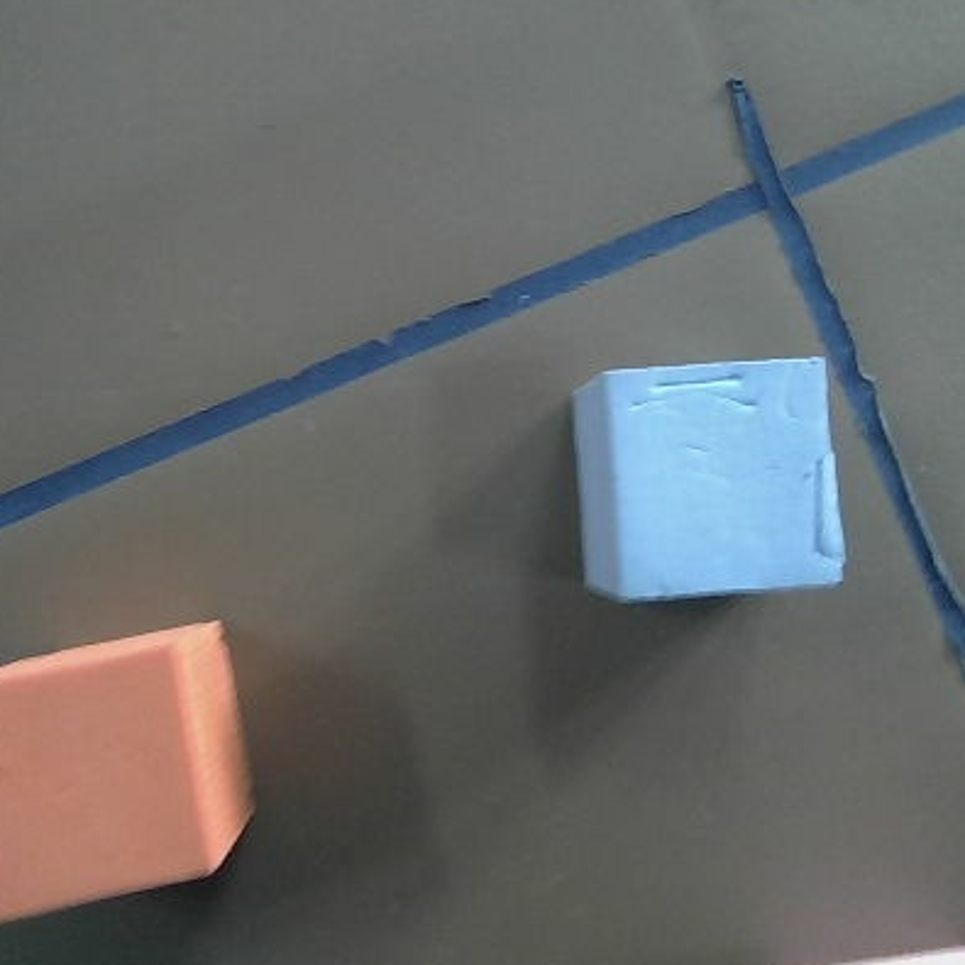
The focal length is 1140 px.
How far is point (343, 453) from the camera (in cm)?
35.6
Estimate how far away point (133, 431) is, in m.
0.35
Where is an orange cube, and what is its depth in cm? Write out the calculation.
Position in the image: (98, 763)
Edges: (73, 651), (121, 893)
Span in pixels = √((121 − 73)² + (893 − 651)²) = 247 px
True span ≈ 6.3 cm
Depth = focal length × true span / span in pixels = 1140 × 6.3 / 247 = 29.1 cm
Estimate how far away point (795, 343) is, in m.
0.36
